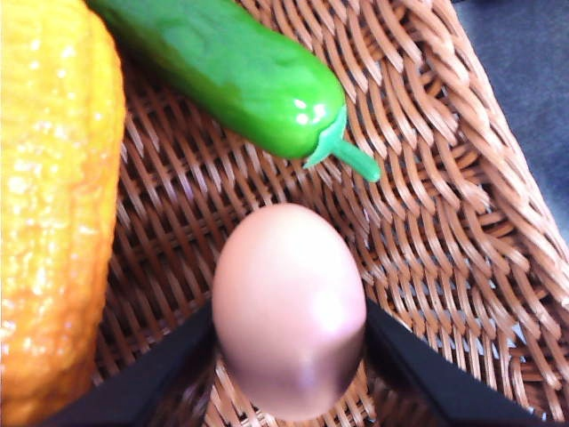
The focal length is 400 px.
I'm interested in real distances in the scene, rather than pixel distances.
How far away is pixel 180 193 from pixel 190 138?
20 millimetres

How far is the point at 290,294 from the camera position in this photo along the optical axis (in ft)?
0.301

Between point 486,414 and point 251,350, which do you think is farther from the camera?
point 251,350

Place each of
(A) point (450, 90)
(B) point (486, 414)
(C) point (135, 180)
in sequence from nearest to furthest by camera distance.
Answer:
(B) point (486, 414), (A) point (450, 90), (C) point (135, 180)

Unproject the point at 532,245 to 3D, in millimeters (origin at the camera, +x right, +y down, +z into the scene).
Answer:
(65, 9, 111)

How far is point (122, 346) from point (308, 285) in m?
0.071

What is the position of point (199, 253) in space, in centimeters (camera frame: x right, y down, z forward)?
(-3.3, 1.4, 13.8)

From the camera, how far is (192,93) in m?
0.121

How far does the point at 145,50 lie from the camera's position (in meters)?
0.119

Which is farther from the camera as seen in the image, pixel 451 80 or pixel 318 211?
pixel 318 211

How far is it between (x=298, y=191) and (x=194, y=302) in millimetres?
53

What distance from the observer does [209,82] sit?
0.378ft

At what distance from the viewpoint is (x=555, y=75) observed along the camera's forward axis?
197 mm

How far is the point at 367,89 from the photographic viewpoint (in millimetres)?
126

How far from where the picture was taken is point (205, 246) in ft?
0.449

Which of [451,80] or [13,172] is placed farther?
[451,80]

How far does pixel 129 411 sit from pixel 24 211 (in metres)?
0.048

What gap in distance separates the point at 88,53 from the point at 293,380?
8.9 centimetres

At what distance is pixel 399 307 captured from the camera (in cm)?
14.4

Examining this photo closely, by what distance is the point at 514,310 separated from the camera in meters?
0.120

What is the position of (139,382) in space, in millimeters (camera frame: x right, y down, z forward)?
(-31, 33, 79)

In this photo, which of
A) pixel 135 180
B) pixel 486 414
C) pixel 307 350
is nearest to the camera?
pixel 486 414

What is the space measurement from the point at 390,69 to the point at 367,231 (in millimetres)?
55
